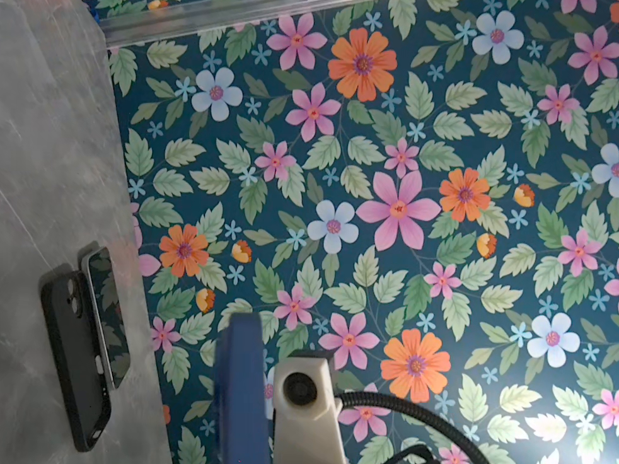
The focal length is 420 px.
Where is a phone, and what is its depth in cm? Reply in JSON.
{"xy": [98, 266], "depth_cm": 48.5}
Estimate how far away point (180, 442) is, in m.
0.754
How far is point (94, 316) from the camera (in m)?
0.442
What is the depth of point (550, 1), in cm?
73.4
